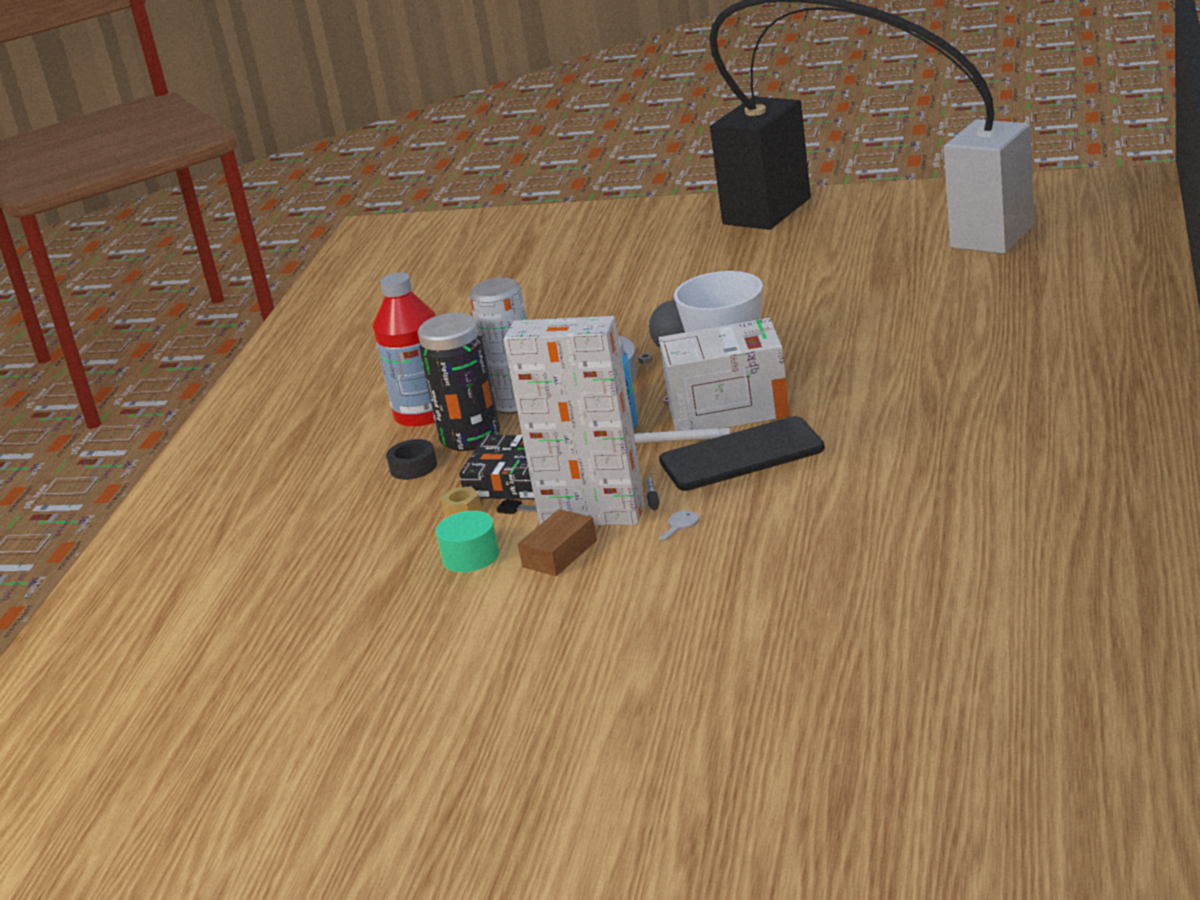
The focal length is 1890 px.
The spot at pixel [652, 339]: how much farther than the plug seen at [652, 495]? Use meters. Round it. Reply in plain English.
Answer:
Just about 0.3 m.
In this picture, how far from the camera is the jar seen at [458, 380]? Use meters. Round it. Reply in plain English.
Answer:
About 1.8 m from the camera.
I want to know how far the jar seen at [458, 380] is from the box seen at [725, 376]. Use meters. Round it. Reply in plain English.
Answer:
Looks like 0.3 m.
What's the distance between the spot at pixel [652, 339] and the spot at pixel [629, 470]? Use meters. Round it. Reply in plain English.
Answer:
0.3 m or so.
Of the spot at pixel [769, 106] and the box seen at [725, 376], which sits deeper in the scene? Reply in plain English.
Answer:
The spot at pixel [769, 106], it's more distant.
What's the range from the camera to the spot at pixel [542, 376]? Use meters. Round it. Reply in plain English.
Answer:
About 1.7 m.
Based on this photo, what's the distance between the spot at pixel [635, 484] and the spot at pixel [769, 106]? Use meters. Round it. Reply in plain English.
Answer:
Just about 0.7 m.
